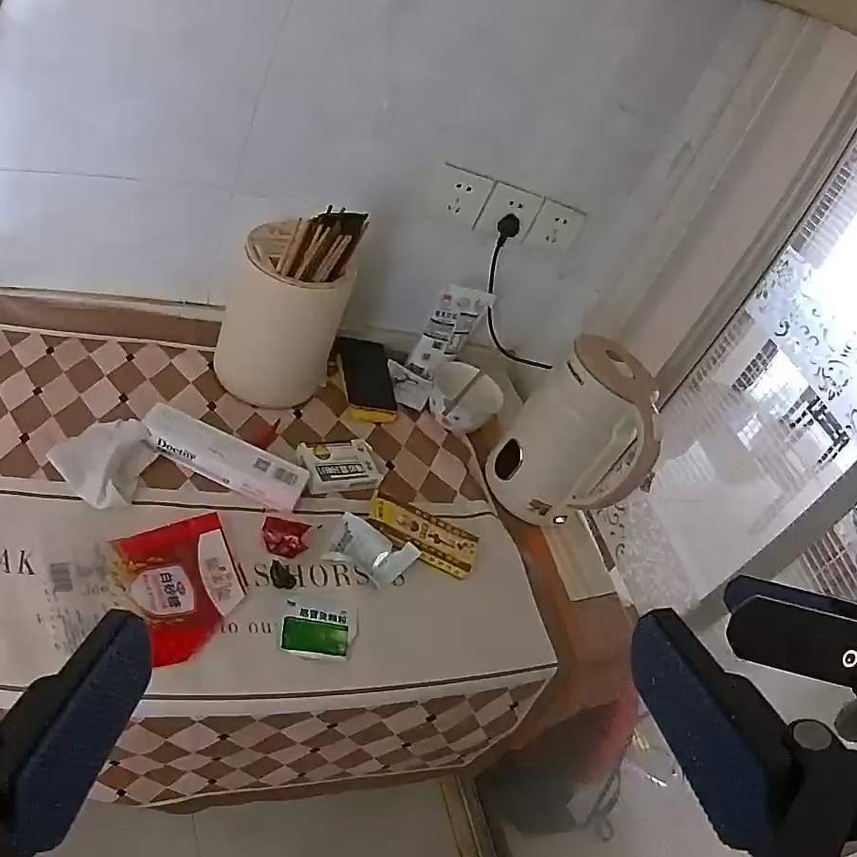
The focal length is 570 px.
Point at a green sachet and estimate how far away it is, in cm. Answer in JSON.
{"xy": [318, 630], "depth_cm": 54.0}
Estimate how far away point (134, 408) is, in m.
0.655
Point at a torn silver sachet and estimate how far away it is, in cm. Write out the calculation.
Position in the image: (372, 548)
Edge pixels: (332, 532), (405, 570)
Span in pixels = √((405 − 332)² + (570 − 532)²) = 82 px
True span ≈ 9.2 cm
Distance = focal length × true span ÷ span in pixels = 570 × 9.2 ÷ 82 = 64.0 cm
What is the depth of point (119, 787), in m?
0.518
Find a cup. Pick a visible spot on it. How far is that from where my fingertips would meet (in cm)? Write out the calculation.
Where the fingertips would meet: at (384, 583), depth ≈ 13.1 cm
Cup: at (468, 395), depth ≈ 83.9 cm
Ahead = object depth − fingertip depth = 83.9 − 13.1 = 70.8 cm
Right of the fingertips ≈ 12.4 cm
Down from the fingertips ≈ -9.3 cm
Straight-line distance = √(ahead² + right² + down²) = √(70.8² + 12.4² + (-9.3)²) = 72.5 cm
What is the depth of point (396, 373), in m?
0.866
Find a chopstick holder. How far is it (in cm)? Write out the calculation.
Position in the image: (283, 332)
Edge pixels: (231, 288), (340, 319)
Span in pixels = √((340 − 231)² + (319 − 288)²) = 113 px
True span ≈ 13.6 cm
Distance = focal length × true span ÷ span in pixels = 570 × 13.6 ÷ 113 = 68.6 cm
